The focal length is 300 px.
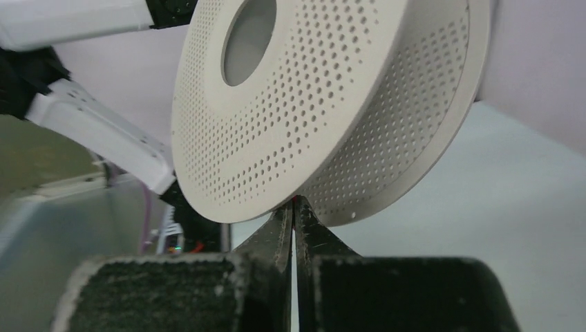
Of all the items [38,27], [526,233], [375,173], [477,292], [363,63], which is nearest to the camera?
[477,292]

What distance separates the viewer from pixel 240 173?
0.144 meters

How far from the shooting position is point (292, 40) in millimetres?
127

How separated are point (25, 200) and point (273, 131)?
36.21 inches

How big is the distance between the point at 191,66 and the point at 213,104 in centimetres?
5.5

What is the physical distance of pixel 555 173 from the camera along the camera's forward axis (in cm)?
54.9

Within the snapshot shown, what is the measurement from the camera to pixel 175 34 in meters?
0.640

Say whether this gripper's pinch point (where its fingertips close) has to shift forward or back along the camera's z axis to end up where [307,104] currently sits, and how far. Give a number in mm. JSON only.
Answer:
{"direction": "back", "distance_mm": 35}

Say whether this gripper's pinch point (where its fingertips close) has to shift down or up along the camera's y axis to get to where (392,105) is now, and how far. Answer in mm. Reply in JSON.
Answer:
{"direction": "up", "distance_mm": 50}

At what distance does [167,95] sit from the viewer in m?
0.710

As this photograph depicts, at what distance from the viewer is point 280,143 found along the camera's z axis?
0.124 meters

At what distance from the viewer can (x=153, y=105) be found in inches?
28.20

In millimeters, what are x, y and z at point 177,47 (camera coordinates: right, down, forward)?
(-262, -266, 655)

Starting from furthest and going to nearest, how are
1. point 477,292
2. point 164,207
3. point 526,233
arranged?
1. point 164,207
2. point 526,233
3. point 477,292

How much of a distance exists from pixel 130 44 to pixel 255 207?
664 mm

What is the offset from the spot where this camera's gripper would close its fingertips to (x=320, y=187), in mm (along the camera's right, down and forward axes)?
(16, -5, 35)

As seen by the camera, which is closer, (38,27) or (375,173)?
(375,173)

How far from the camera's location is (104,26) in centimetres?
32.8

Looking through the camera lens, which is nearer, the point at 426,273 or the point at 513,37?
the point at 426,273

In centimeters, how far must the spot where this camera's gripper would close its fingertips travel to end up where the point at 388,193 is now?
4.9

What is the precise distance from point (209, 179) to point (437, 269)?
0.487ft

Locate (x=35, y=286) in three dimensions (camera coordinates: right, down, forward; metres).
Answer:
(-0.452, 0.207, 0.512)

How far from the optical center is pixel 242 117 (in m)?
0.149

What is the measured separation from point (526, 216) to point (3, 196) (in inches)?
46.61

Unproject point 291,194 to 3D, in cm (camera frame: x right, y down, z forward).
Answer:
(-0.1, 1.0, 11.7)

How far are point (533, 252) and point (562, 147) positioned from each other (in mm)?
320

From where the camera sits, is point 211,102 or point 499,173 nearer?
point 211,102
